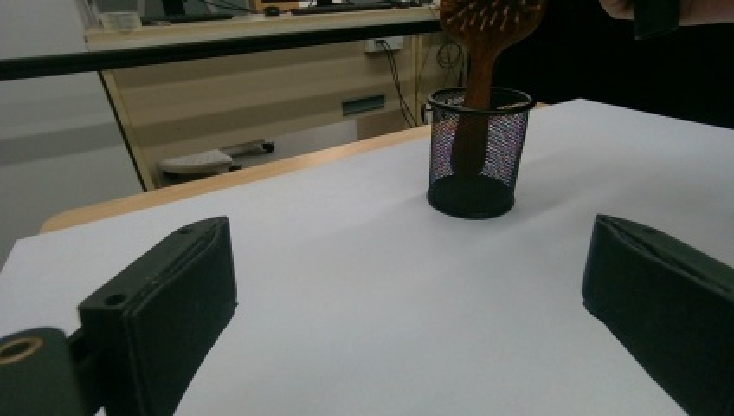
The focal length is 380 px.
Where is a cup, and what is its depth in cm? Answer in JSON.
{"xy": [473, 179], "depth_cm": 32.0}
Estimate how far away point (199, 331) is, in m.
0.076
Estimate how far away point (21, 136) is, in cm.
106.0
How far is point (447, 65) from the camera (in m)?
1.694
